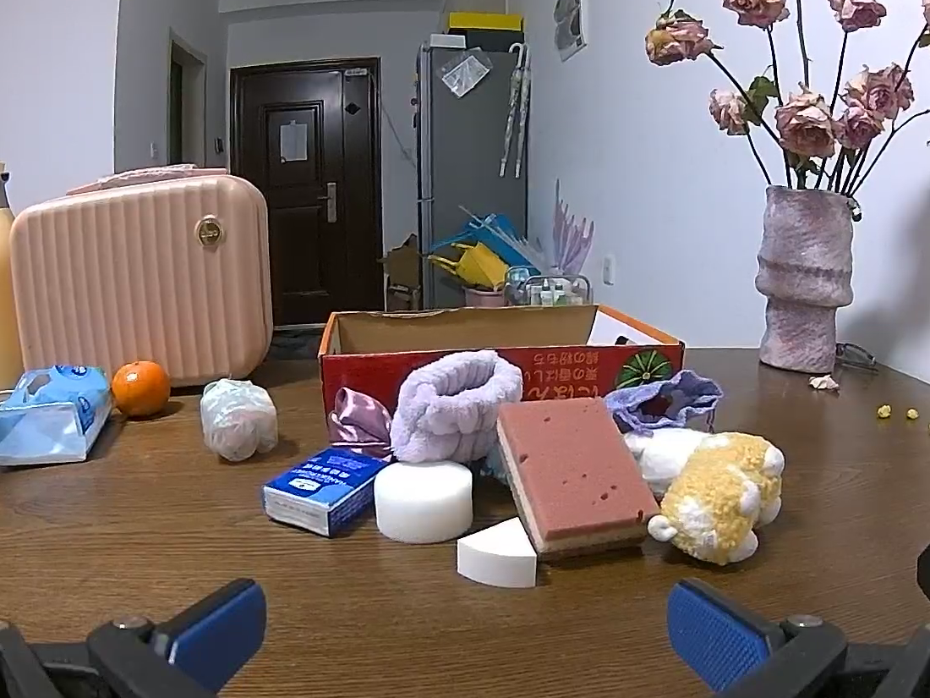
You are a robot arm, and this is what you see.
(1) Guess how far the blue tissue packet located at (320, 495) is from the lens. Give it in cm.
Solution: 37.5
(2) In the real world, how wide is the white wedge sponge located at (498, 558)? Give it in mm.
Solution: 43
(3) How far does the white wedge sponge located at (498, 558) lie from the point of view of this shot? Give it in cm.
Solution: 32.5
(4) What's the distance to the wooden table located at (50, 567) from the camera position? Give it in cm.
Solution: 32.6
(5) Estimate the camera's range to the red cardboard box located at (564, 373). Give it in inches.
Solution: 21.7
